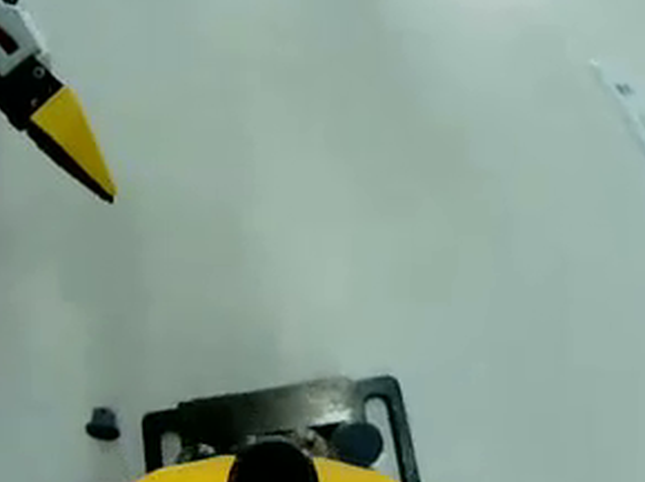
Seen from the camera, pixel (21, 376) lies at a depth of 0.232 metres.
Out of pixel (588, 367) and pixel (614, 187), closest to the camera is pixel (588, 367).
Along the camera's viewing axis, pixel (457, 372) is 0.253 metres out.
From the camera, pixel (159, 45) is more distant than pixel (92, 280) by 0.104 metres.
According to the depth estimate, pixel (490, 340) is 0.263 metres from the camera.
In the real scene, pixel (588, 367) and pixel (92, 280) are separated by 0.314 metres, point to point.
